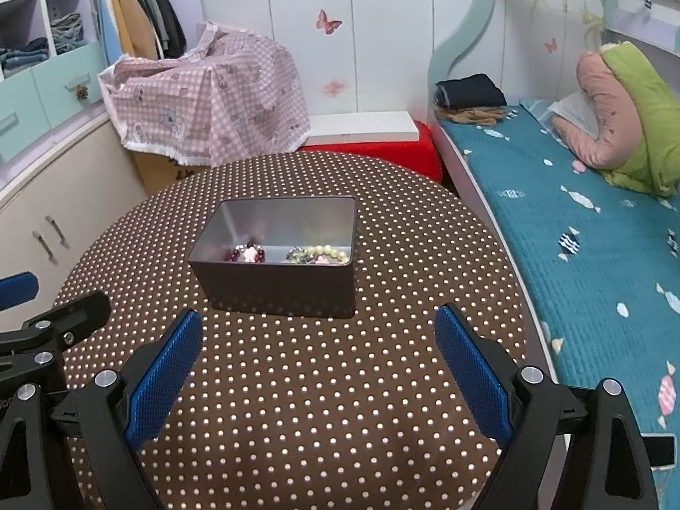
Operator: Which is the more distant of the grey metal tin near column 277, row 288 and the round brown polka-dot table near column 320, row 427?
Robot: grey metal tin
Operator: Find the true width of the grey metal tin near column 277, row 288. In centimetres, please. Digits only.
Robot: 16.5
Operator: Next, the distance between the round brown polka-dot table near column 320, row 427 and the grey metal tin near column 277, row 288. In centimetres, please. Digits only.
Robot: 12.0
